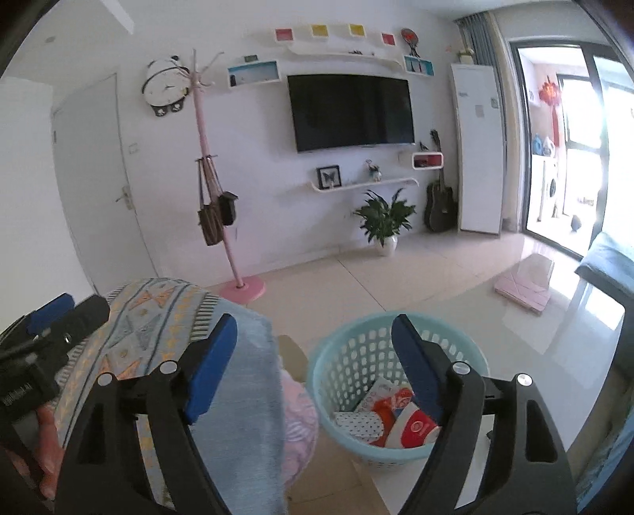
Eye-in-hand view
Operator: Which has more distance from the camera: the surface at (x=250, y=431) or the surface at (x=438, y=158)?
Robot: surface at (x=438, y=158)
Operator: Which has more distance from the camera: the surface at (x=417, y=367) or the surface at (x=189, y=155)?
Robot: surface at (x=189, y=155)
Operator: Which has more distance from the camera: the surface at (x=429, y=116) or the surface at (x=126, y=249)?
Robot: surface at (x=429, y=116)
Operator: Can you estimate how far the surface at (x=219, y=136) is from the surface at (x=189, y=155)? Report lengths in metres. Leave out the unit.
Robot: 0.27
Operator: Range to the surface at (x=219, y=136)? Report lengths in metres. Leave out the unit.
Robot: 1.52
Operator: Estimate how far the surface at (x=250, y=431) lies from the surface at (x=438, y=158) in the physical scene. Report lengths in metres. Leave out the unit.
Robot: 2.37
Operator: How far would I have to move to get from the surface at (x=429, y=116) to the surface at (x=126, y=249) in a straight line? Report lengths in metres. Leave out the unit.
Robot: 3.02
